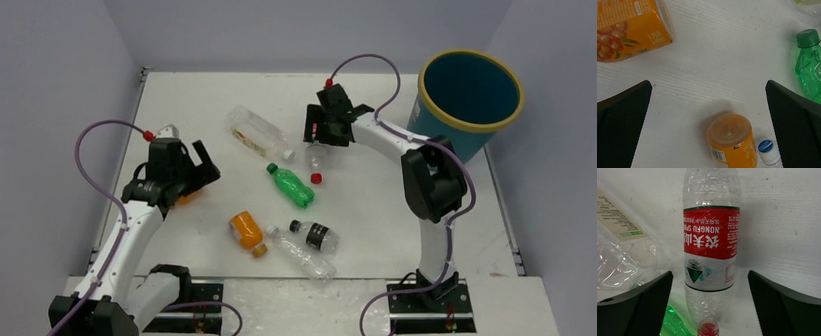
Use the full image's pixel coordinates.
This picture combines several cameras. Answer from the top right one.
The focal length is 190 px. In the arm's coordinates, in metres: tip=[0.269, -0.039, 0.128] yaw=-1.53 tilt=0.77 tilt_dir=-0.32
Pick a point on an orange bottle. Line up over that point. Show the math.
Orange bottle: at (619, 23)
Spot straight below the gripper: (680, 68)
Gap right in the image ≈ -0.063 m
Gap up in the image ≈ 0.055 m
Image right, in the arm's axes = (cos(yaw), sin(yaw)) = (cos(-1.53), sin(-1.53)) = (0.041, -0.999)
Image up, in the arm's axes = (-sin(yaw), cos(yaw)) = (0.999, 0.041)
Move = gap right * image right + gap up * image up = -0.063 * (0.041, -0.999) + 0.055 * (0.999, 0.041) = (0.052, 0.065) m
Target = tip + move = (0.269, -0.039) + (0.052, 0.065) = (0.321, 0.026) m
Distance to move = sqrt(0.052^2 + 0.065^2) = 0.083 m
Lined up before the move (within 0.02 m)? 0.083 >= 0.02, so no
